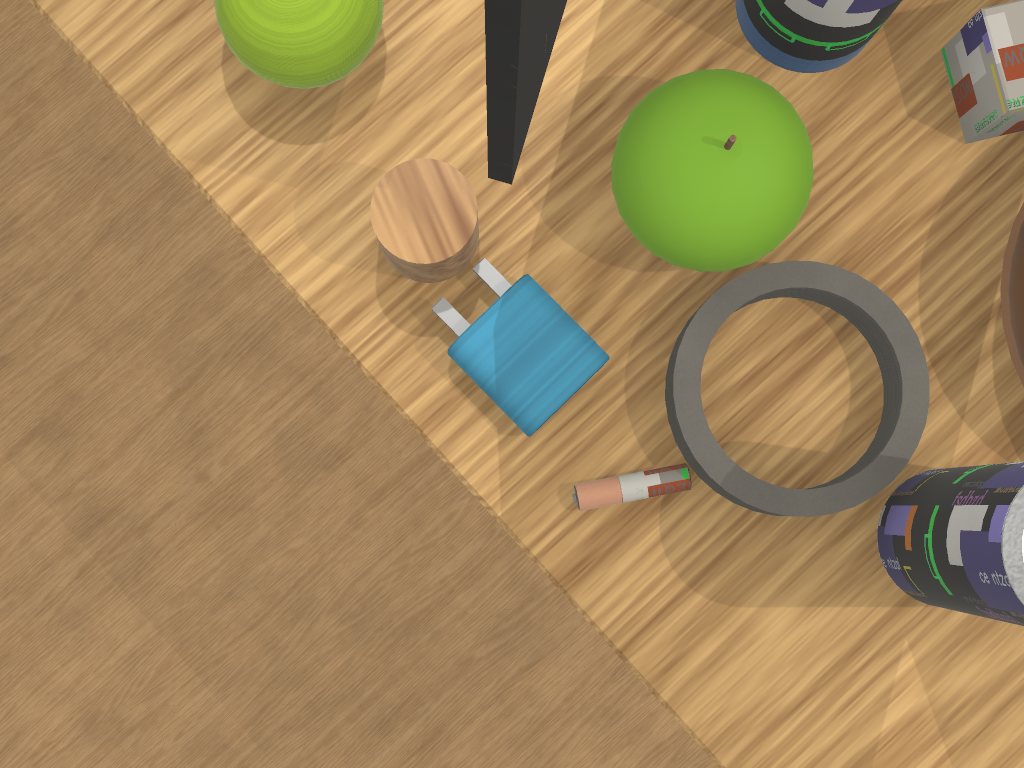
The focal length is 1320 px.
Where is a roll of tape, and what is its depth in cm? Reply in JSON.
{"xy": [887, 349], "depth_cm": 50.1}
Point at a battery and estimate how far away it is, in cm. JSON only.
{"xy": [632, 487], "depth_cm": 50.1}
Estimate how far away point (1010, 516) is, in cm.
38.2
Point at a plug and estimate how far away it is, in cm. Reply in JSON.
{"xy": [522, 349], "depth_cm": 49.3}
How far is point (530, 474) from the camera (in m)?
0.512
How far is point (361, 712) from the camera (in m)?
1.336
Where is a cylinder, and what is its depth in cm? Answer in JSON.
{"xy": [426, 219], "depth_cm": 47.9}
